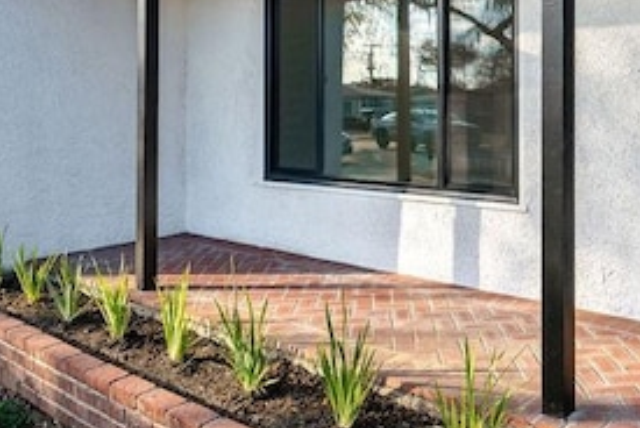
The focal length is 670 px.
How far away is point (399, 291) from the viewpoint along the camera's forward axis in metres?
4.93

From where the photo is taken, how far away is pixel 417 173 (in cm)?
541

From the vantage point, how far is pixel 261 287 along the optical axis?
17.5 feet

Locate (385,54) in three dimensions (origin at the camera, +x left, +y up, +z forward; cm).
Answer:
(-57, 137, 563)

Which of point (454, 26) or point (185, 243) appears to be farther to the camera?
point (185, 243)

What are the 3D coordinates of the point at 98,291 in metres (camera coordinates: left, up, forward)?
(1.35, -0.48, 4.83)

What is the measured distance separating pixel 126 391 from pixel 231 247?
3.14 m

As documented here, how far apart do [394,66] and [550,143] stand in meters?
3.04

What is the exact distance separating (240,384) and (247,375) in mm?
155

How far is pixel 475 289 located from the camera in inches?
190

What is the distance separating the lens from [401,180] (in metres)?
5.54

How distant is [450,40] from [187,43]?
3411mm

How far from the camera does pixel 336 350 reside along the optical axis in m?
3.31

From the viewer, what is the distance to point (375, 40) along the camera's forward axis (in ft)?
18.7

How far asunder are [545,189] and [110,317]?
2.91m

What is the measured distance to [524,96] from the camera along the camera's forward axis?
442 centimetres

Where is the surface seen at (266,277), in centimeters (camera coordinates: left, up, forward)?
(37, -49, 561)

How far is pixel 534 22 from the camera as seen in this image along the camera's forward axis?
4339 millimetres

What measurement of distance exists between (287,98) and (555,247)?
4246 millimetres
